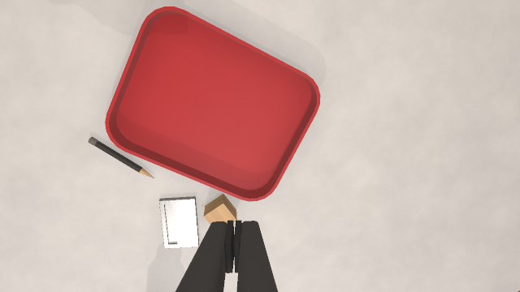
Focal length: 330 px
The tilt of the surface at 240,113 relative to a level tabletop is 0 deg.
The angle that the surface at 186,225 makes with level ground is 0 deg.
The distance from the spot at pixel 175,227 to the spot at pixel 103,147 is 6.0 inches.
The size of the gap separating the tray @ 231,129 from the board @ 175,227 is 1.4 inches.
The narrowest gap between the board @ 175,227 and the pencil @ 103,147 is 1.3 inches.
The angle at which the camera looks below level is 73 deg.
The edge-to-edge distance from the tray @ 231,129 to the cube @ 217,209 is 0.6 inches.
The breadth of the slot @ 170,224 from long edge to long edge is 0.5 inches.
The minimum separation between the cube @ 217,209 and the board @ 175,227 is 0.5 inches.
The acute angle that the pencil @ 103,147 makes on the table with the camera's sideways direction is 37 deg.
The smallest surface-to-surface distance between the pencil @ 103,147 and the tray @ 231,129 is 0.7 inches.
